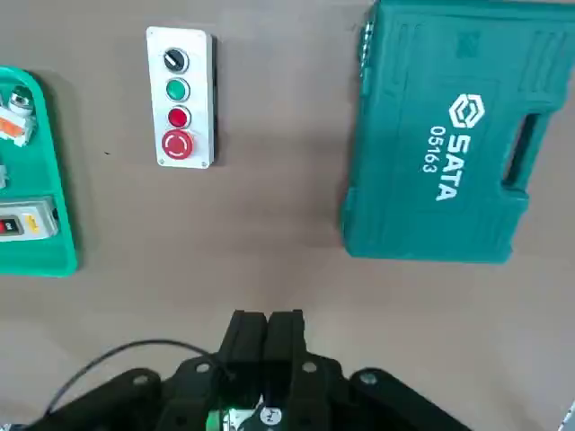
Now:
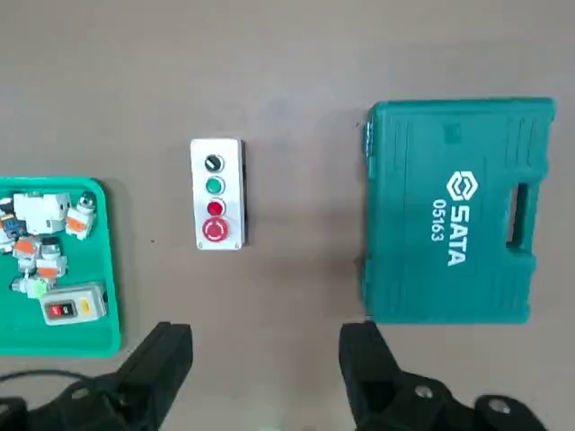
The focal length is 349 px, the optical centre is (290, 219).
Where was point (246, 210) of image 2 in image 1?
[216, 123]
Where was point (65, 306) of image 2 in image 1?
[7, 222]
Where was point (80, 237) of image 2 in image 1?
[18, 143]
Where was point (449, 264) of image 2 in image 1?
[438, 199]
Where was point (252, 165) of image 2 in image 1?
[224, 68]
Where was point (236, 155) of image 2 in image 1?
[204, 53]
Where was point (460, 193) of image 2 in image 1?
[463, 120]
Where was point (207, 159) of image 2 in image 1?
[167, 53]
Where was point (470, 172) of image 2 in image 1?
[478, 96]
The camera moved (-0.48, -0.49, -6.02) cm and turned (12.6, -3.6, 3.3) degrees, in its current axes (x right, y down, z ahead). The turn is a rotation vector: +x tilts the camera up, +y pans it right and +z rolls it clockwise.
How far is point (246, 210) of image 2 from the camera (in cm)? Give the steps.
In image 1: (216, 123)
Lens distortion: small
Without the rotation = (216, 123) rotated by (-12.6, 3.6, -3.3) degrees = (238, 206)
Parallax in x = 238 − 246 = -8 px, too small to triangulate
Depth by eye ≈ 59.7 cm
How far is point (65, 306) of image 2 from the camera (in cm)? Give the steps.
In image 1: (7, 222)
Lens distortion: small
Without the rotation = (7, 222) rotated by (-12.6, 3.6, -3.3) degrees = (37, 314)
Parallax in x = 37 − 65 = -28 px
Pixels from centre = 37 − 290 = -253 px
Depth = (focal length × move right − pixels from centre × move ahead) / parallax = (349 × (-0.48) − (-253) × (-6.02)) / (-28) = (-167.52 − 1523.06) / (-28) = -1690.58 / (-28) = 60.4 cm
